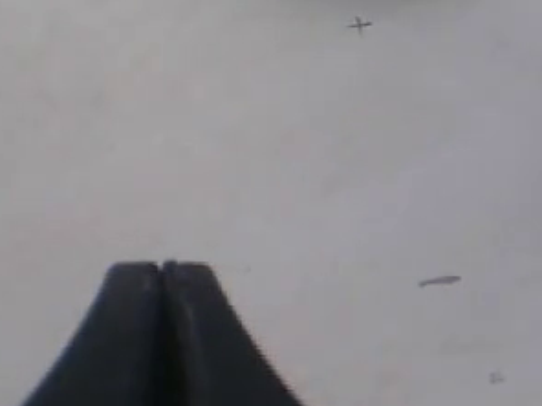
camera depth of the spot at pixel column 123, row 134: 0.306 meters
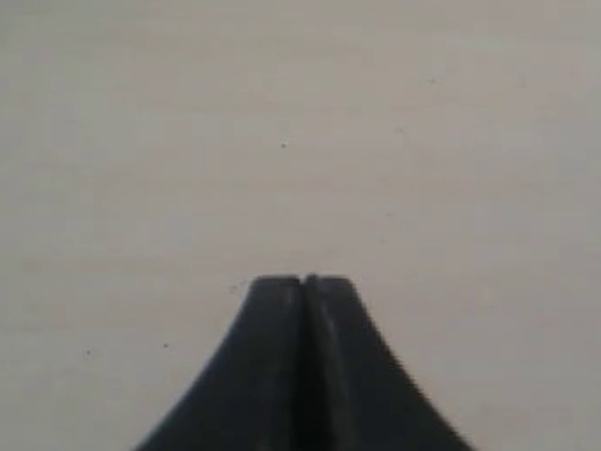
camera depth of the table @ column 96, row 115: 0.482 meters
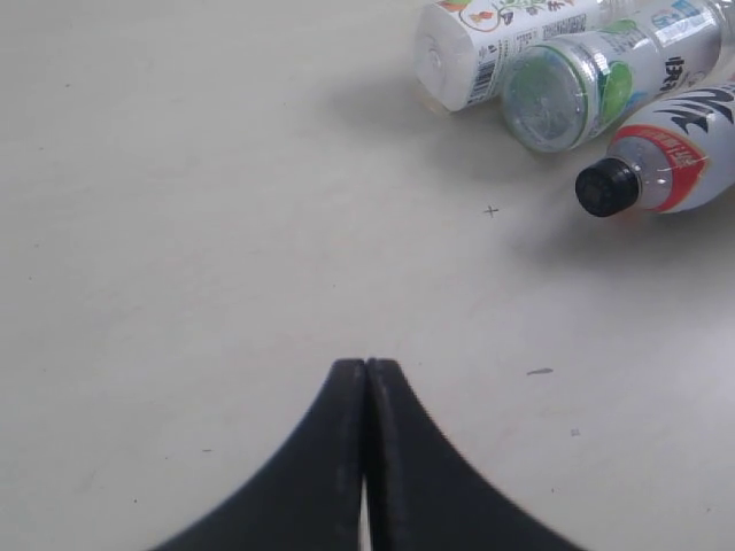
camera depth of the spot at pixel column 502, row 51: 0.362 meters
